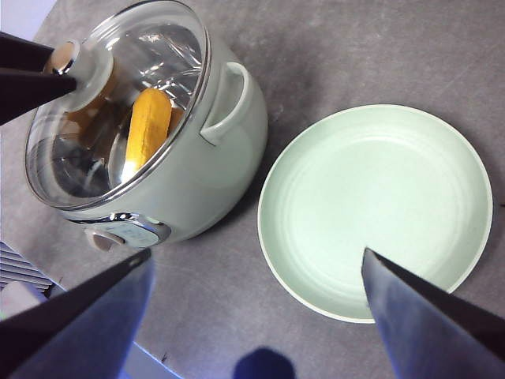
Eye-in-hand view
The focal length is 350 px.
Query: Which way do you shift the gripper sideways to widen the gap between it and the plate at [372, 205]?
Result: left
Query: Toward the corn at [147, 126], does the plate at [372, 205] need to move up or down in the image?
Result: up
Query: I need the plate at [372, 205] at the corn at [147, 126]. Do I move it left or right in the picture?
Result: left
